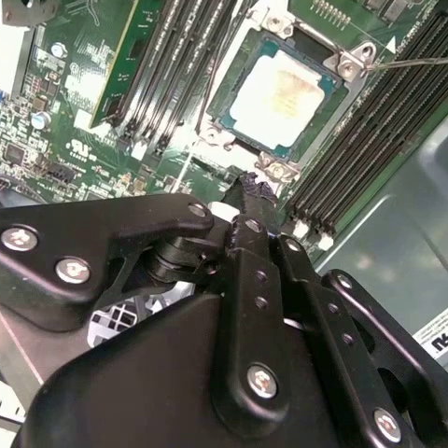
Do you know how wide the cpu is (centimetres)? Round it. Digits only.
4

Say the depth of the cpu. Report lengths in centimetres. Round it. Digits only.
20

